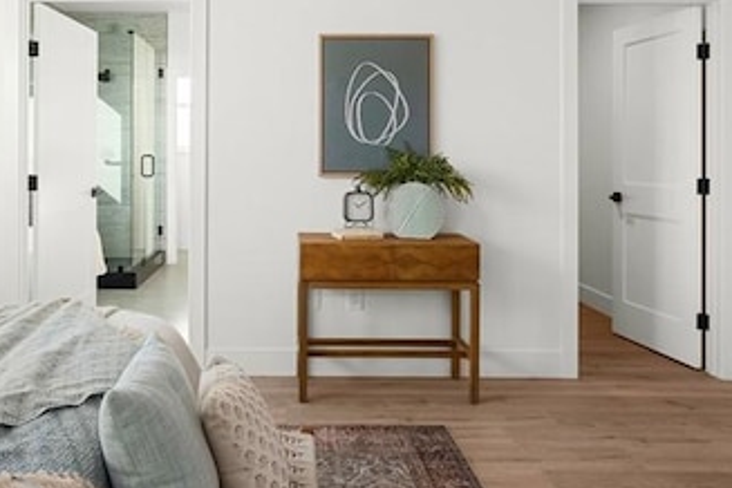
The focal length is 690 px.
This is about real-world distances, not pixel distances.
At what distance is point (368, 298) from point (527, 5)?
1.74 meters

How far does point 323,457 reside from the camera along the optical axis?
2688 mm

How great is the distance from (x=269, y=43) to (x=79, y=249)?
167 centimetres

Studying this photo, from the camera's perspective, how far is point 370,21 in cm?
350

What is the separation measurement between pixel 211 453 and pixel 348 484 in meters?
1.11

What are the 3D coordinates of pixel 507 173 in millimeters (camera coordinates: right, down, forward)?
(719, -384, 3706)

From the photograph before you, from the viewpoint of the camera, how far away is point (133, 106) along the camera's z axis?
607 centimetres

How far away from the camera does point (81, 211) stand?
3.93m

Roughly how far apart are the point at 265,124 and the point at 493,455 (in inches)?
73.0

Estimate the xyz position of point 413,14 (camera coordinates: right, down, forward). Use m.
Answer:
(0.24, -1.20, 3.53)

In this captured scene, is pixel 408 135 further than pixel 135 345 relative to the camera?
Yes

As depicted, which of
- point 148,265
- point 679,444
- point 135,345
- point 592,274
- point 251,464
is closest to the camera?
point 251,464

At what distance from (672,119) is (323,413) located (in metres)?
2.56

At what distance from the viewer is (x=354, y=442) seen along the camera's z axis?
2879 mm

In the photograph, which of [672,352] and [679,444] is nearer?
[679,444]

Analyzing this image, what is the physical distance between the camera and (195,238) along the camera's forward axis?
3512 mm

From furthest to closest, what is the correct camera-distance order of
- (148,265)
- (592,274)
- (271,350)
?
(148,265) → (592,274) → (271,350)

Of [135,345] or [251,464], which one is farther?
[135,345]

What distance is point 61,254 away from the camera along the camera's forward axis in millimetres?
3721

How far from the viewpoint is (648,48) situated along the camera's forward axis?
426 cm

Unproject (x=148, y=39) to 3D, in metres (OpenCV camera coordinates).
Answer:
(-2.26, -2.12, 6.70)

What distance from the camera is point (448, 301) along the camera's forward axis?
3.77 metres

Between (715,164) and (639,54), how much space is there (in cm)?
91
